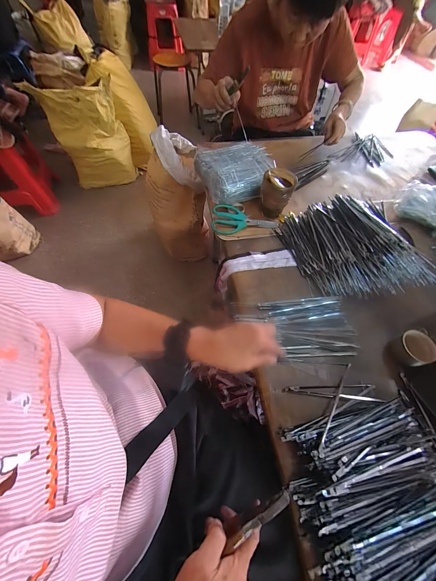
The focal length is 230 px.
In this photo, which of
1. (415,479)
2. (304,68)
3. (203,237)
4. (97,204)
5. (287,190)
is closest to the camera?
(415,479)

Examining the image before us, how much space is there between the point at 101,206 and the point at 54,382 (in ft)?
5.690

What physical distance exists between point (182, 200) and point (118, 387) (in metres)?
0.891

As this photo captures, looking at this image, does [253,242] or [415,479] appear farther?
[253,242]

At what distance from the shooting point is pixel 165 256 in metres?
1.348

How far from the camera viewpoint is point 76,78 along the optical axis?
4.219ft

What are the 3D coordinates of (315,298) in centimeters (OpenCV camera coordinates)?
(22.4, 1.8, 52.0)

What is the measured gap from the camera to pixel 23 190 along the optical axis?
1321 mm

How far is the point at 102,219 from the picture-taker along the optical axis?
5.107ft

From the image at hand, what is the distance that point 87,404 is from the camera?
235 mm

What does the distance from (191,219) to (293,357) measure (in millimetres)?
846

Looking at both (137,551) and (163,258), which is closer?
(137,551)

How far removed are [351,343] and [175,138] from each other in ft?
3.862

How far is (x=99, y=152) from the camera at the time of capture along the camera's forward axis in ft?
4.563

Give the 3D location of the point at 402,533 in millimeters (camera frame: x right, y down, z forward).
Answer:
(242, 319, 298)

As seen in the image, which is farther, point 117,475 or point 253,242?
point 253,242

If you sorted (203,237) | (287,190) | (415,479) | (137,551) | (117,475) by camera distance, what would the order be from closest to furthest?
(117,475) < (137,551) < (415,479) < (287,190) < (203,237)

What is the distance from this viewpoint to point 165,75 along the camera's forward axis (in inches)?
82.02

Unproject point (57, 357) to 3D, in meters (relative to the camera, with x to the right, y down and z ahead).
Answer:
(-0.152, 0.063, 0.214)

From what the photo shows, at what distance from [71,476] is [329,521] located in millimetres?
322

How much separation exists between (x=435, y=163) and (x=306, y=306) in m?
0.857

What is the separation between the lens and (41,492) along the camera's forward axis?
17.8 cm

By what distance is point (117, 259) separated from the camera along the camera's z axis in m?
1.369
